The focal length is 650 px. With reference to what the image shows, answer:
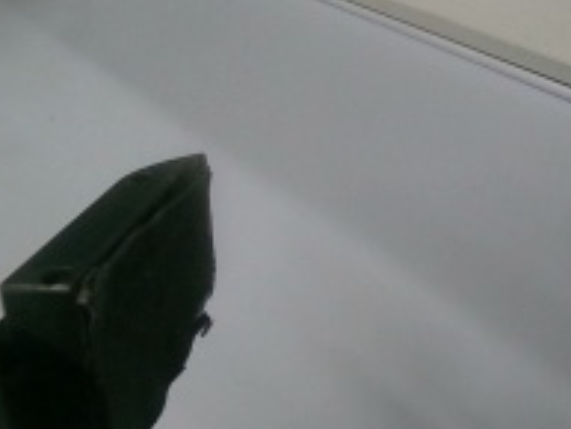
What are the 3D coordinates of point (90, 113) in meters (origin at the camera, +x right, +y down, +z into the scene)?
(-0.078, -0.042, 0.277)

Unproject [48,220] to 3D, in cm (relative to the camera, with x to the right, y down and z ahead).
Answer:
(-8.1, 0.1, 24.3)

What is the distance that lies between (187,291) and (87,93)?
0.721ft

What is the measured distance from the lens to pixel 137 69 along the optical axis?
288 millimetres

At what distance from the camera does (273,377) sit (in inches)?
6.93

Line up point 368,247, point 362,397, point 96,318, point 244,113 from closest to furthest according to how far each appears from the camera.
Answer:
point 96,318
point 362,397
point 368,247
point 244,113

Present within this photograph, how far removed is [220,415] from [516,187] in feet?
0.34

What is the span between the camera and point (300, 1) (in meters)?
0.28

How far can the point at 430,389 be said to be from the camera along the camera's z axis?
159 millimetres

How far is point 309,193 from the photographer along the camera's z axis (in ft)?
0.70

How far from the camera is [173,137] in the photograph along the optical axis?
252 mm

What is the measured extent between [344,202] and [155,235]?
5.13 inches

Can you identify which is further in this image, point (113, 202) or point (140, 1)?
point (140, 1)

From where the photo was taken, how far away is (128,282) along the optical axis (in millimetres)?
74

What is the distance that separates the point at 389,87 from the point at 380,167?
39mm

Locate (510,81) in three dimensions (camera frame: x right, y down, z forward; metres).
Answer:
(0.079, -0.047, 0.215)

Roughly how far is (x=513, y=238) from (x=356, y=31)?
0.12 metres

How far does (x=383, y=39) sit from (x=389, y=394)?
14.5 centimetres

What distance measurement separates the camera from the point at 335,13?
271 millimetres

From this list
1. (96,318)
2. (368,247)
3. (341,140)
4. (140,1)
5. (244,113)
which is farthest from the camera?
(140,1)

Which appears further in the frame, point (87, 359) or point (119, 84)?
point (119, 84)

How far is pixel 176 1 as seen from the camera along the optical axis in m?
0.32
